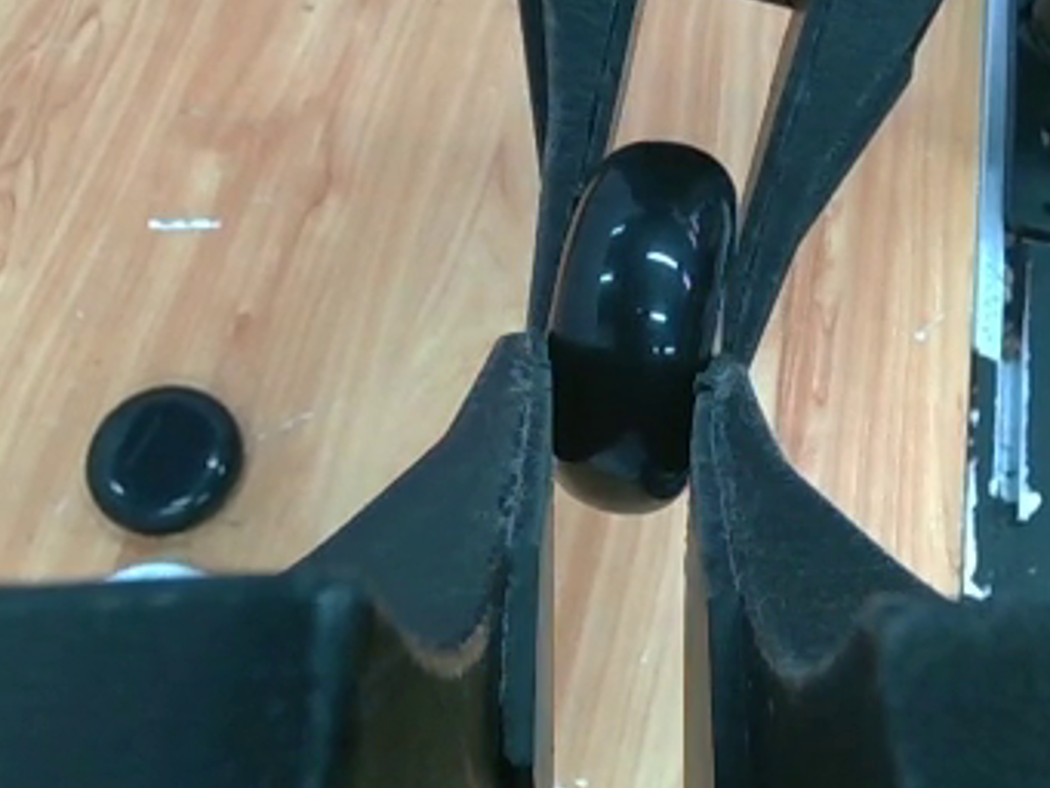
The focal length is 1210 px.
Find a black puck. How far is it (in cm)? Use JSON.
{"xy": [167, 457], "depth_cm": 38.3}
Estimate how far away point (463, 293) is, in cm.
43.8
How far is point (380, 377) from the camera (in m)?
0.421
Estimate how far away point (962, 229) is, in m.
0.467
